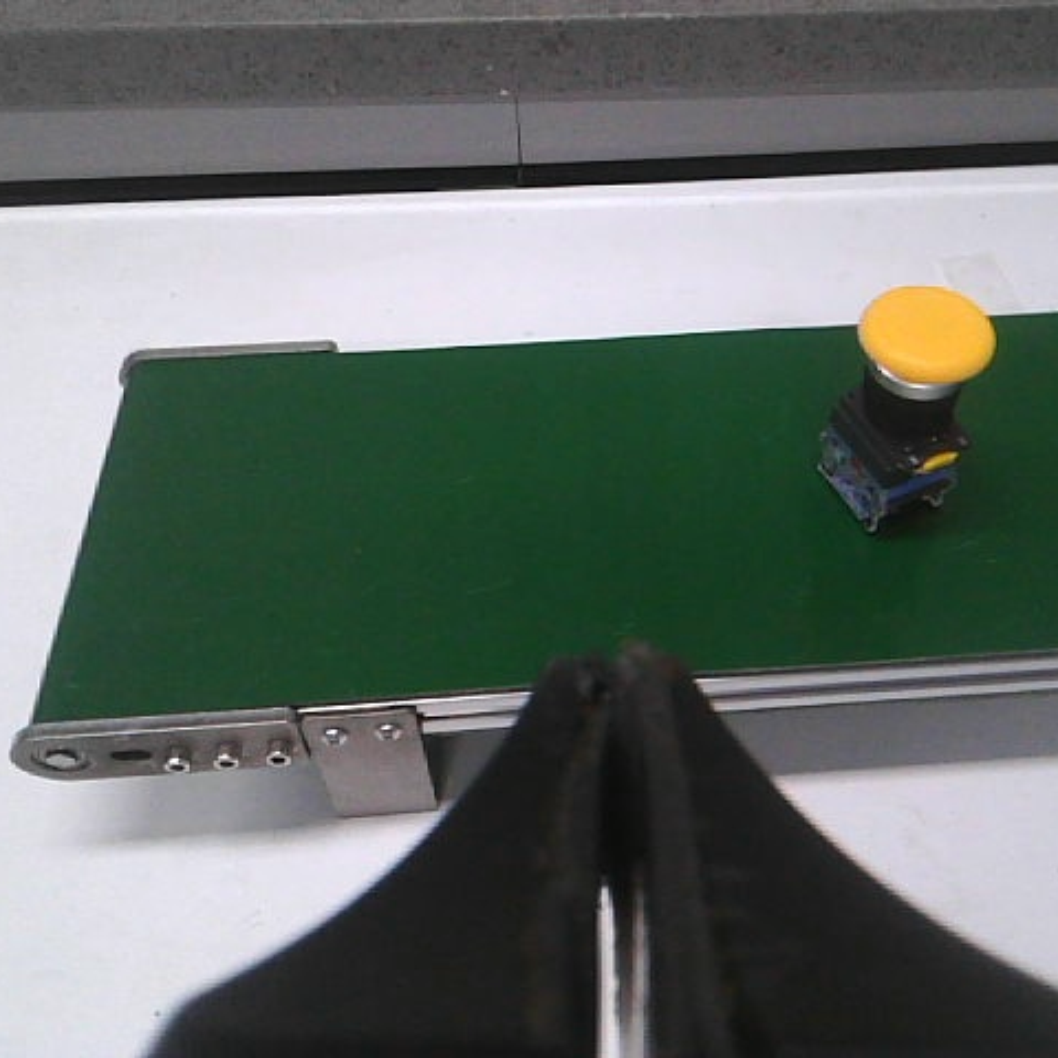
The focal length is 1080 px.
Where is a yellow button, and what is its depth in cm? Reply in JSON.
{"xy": [929, 336], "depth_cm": 32.0}
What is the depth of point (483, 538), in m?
0.360
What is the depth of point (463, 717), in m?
0.327
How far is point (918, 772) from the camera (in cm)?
38.1
